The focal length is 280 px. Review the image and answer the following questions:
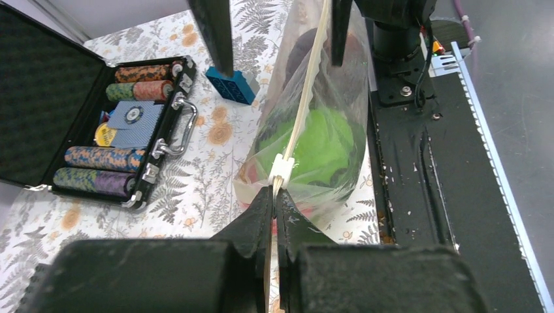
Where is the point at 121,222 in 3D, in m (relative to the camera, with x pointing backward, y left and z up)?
(-0.461, 0.259, -0.105)

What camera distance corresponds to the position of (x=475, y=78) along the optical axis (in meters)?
0.375

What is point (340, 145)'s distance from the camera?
178 mm

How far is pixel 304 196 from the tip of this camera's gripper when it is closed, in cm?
2.6

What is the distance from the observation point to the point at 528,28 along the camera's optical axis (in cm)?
38.0

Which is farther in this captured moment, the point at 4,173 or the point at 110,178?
the point at 4,173

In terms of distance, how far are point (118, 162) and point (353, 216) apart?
0.379 m

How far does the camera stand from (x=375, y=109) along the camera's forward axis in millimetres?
400

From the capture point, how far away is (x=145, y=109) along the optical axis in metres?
0.523

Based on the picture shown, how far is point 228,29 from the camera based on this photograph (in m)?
0.133

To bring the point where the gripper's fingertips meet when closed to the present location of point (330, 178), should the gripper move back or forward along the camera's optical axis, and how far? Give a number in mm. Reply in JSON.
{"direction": "forward", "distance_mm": 27}

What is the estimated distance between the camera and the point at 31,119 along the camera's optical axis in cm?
51.1

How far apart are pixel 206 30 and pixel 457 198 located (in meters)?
0.327

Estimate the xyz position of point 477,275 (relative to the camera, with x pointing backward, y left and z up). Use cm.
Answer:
(-28.5, -20.4, -11.9)

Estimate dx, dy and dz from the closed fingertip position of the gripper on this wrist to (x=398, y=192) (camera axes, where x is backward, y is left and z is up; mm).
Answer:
(-196, -151, -22)

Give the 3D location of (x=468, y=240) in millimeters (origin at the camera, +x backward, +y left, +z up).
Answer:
(-300, -205, -88)

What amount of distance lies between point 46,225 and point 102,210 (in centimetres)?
12.9

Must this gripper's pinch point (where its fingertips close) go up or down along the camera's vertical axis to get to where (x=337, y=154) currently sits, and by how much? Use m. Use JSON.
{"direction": "up", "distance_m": 0.022}

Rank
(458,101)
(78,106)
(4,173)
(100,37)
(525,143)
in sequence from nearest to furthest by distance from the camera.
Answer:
(525,143) < (458,101) < (4,173) < (78,106) < (100,37)

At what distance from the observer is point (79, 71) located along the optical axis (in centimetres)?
57.4

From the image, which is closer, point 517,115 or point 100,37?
point 517,115

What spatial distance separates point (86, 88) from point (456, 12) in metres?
0.696

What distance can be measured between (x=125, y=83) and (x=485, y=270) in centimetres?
63.3

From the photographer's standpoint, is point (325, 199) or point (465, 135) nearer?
point (325, 199)

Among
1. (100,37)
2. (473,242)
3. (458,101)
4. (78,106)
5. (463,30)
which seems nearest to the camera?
(473,242)

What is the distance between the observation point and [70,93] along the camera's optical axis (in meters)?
0.558
